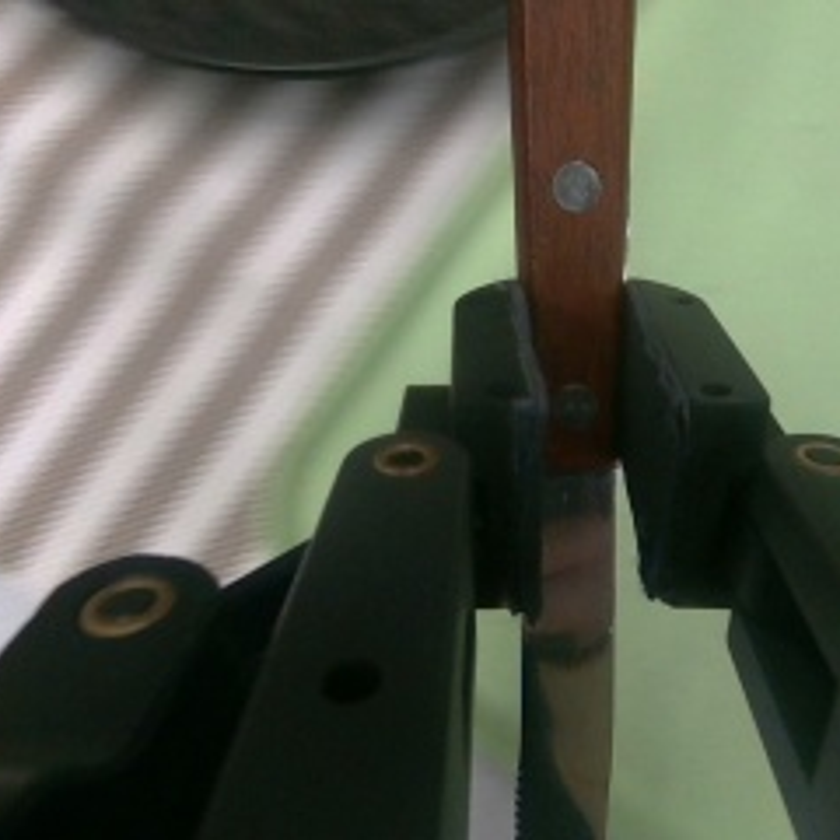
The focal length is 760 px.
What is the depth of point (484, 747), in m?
0.19
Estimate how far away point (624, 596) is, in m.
0.19
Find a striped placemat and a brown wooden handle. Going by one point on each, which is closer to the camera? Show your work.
Striped placemat: at (106, 236), depth ~ 19.3 cm
Brown wooden handle: at (551, 89), depth ~ 8.8 cm
Comparison: 8.8 < 19.3
Closer: brown wooden handle
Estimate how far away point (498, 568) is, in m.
0.09
